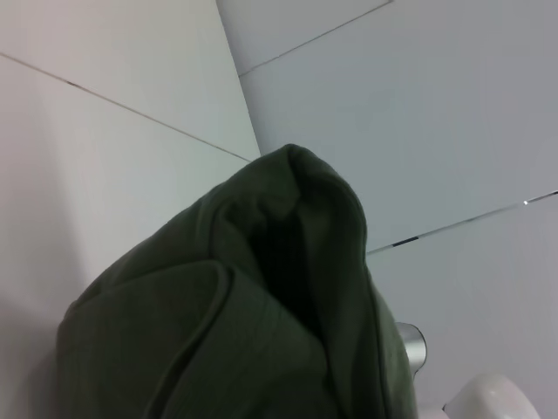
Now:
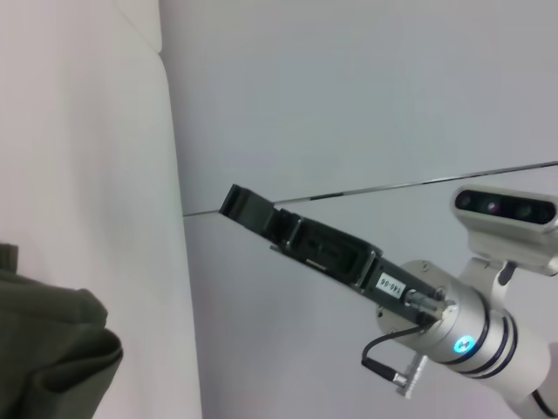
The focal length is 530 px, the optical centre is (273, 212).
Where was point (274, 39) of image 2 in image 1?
[339, 139]
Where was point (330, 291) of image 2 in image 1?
[419, 318]
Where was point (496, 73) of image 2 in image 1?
[512, 131]
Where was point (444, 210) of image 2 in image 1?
[494, 243]
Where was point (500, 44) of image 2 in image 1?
[510, 108]
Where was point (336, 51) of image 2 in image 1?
[386, 139]
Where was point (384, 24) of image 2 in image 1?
[418, 112]
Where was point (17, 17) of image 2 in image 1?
[187, 200]
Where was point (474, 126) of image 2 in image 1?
[504, 174]
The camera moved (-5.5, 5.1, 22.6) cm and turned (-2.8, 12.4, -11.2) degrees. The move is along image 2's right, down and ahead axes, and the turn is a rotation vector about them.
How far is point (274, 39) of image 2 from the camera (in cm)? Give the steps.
In image 1: (339, 139)
Lens distortion: small
Without the rotation = (339, 139) rotated by (2.8, -12.4, 11.2) degrees = (240, 116)
Parallax in y = 116 - 39 = 77 px
Pixels from centre = 116 - 212 = -96 px
Depth = (focal length * move down - pixels from centre * move ahead) / parallax = (530 * 5.1 - (-96) * 22.6) / 77 = (2703 - (-2169.6)) / 77 = 4872.6 / 77 = 63.3 cm
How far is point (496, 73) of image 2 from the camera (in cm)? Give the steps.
In image 1: (512, 131)
Lens distortion: small
Without the rotation = (512, 131) rotated by (2.8, -12.4, 11.2) degrees = (399, 145)
Parallax in x = 399 - 496 = -97 px
Pixels from centre = 399 - 273 = 126 px
Depth = (focal length * move right - pixels from centre * move ahead) / parallax = (530 * (-5.5) - 126 * 22.6) / (-97) = (-2915 - 2847.6) / (-97) = -5762.6 / (-97) = 59.4 cm
